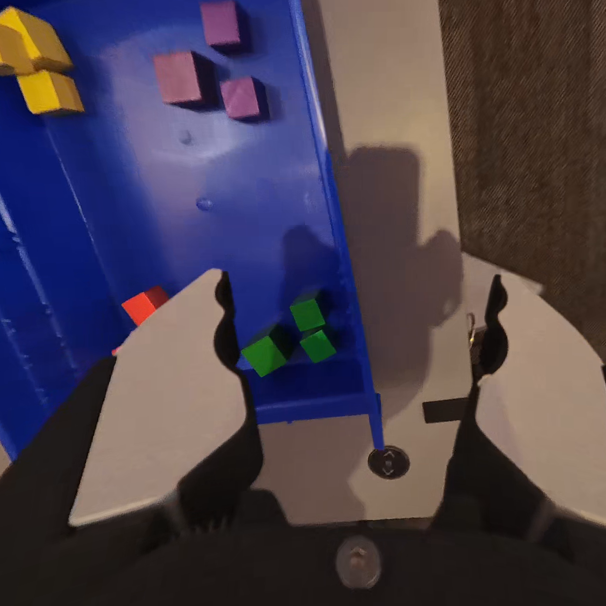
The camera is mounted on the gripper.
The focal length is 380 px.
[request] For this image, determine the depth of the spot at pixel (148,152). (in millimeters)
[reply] 274 mm.
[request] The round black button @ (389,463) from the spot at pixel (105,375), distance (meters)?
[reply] 0.286 m.
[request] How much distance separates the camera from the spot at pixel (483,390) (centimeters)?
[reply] 7.5 cm.
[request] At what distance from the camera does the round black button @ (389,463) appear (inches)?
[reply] 12.6 in.
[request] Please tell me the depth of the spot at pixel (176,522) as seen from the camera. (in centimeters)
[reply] 6.5 cm.
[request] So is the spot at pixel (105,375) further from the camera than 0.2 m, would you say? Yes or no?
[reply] No.
